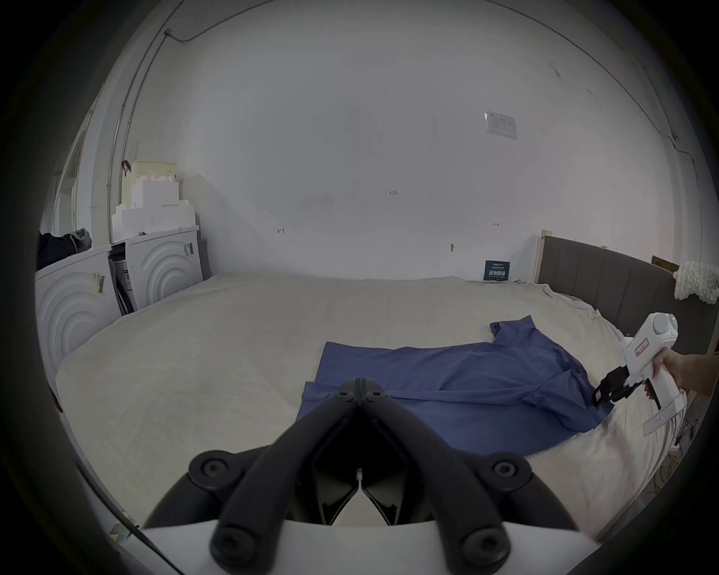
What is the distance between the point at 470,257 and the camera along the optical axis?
1.10 meters

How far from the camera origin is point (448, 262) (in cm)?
112.2

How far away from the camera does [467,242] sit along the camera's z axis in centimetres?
107.6

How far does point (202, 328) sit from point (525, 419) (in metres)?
0.85

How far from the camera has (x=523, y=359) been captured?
399 millimetres

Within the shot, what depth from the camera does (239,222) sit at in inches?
46.04

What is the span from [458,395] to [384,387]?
0.466 feet

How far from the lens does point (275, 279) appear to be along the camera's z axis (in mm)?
1074

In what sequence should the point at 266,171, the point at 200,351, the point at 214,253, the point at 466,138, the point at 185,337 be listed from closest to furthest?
the point at 200,351 < the point at 185,337 < the point at 466,138 < the point at 266,171 < the point at 214,253

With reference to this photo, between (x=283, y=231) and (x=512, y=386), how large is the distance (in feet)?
4.09

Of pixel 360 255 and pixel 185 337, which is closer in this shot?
pixel 185 337

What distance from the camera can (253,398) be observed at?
328 millimetres

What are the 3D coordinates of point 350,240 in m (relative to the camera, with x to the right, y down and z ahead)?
(-0.052, -0.259, 1.143)

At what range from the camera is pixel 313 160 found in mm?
1017

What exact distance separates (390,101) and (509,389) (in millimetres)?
1348

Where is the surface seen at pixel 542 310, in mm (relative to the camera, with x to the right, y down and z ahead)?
(721, 87, 636)

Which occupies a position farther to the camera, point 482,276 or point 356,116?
point 482,276

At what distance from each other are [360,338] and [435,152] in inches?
40.47

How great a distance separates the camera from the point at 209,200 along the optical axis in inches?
44.74

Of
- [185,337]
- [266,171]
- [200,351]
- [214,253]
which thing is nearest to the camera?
[200,351]

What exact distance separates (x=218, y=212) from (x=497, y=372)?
1.63 m

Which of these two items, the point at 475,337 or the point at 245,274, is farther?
the point at 245,274

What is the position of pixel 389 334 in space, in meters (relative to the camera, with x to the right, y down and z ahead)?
(0.078, 0.126, 0.561)
